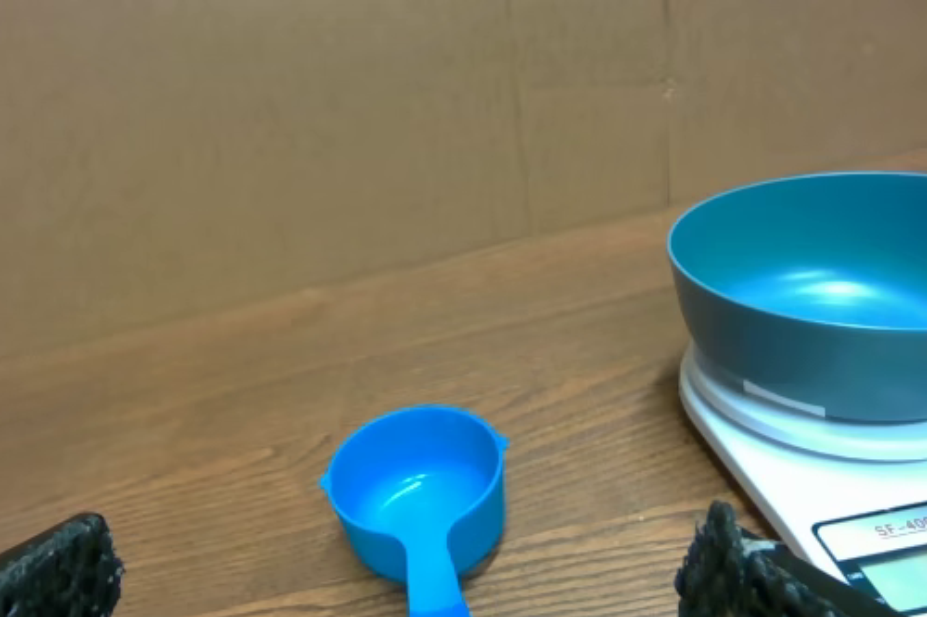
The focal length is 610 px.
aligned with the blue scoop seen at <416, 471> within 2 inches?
no
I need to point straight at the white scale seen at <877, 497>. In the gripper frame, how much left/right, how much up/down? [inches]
Aligning the claw with the white scale seen at <877, 497> in the end effector's frame takes 7.8 inches to the right and 4.0 inches down.
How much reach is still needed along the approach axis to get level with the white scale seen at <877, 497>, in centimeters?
Projected onto the approach axis, the distance from the fingertips to the white scale seen at <877, 497> comes to 12.7 centimeters.
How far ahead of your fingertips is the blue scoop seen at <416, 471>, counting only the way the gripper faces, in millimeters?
For the fingertips to be even with the blue scoop seen at <416, 471>, the arm must advance 198 millimeters.
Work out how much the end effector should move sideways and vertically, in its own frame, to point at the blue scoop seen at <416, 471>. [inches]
The in-plane displacement from the gripper axis to the blue scoop seen at <416, 471> amounts to 0.1 inches to the right and 5.7 inches down.
